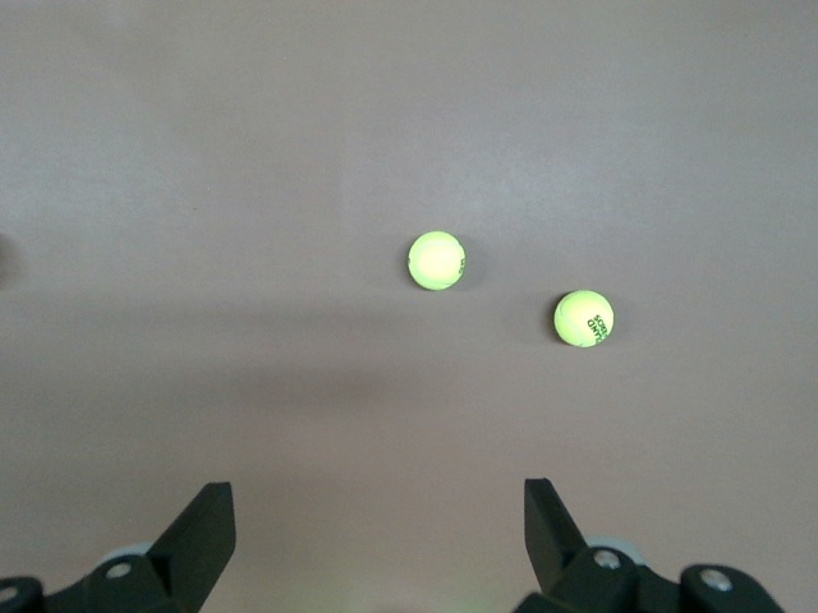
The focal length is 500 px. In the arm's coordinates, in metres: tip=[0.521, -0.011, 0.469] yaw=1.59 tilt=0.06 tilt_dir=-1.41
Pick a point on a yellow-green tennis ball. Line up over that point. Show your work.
Yellow-green tennis ball: at (436, 254)
Where the gripper would land: (422, 309)
Error right in the picture ~ 0.018 m
Error up in the picture ~ 0.070 m
Picture right, in the arm's axes = (cos(yaw), sin(yaw)) = (cos(1.59), sin(1.59)) = (-0.019, 1.000)
Picture up, in the arm's axes = (-sin(yaw), cos(yaw)) = (-1.000, -0.019)
Move = error right * picture right + error up * picture up = 0.018 * (-0.019, 1.000) + 0.070 * (-1.000, -0.019) = (-0.070, 0.017) m
Target = tip + move = (0.521, -0.011) + (-0.070, 0.017) = (0.451, 0.006) m
Length of the move = sqrt((-0.070)**2 + 0.017**2) = 0.072 m
Lined up before the move (within 0.02 m)? 0.072 >= 0.02, so no
